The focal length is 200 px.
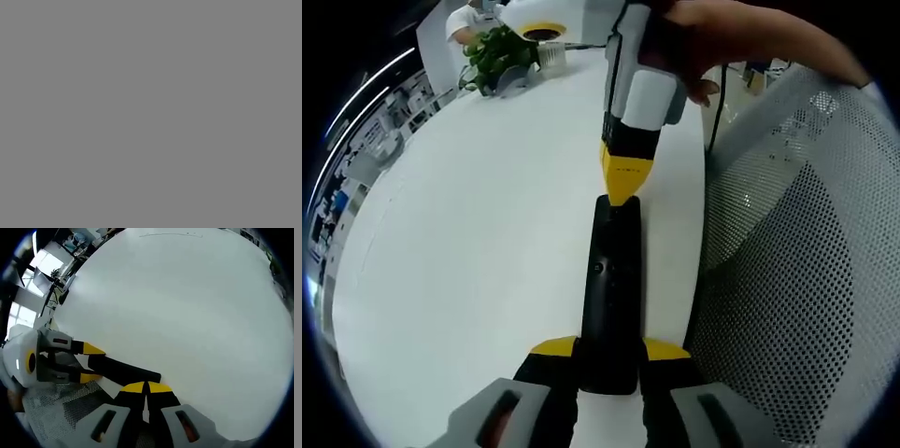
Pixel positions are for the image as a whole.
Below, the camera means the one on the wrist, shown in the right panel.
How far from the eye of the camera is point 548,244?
0.16 metres

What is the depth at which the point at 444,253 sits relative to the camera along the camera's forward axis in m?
0.16

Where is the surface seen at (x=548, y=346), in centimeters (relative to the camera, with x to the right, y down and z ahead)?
(-3.3, 5.6, 8.9)

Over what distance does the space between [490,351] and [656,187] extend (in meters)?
0.21

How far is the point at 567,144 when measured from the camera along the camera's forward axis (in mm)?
230

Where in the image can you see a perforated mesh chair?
(807,260)

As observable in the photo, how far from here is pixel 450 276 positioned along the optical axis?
14.6 cm

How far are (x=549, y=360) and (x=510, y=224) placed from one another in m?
0.14

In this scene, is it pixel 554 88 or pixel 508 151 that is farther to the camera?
pixel 554 88

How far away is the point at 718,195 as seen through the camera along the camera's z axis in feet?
0.60

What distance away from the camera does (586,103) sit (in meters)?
0.30

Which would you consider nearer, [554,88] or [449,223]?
[449,223]

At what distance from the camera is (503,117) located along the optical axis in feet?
0.99

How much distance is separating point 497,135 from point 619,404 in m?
0.39

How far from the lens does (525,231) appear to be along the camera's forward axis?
0.553ft

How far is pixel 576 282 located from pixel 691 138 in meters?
0.24

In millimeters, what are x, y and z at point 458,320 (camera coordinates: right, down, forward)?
(-138, 73, 127)

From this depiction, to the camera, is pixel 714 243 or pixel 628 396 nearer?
pixel 628 396
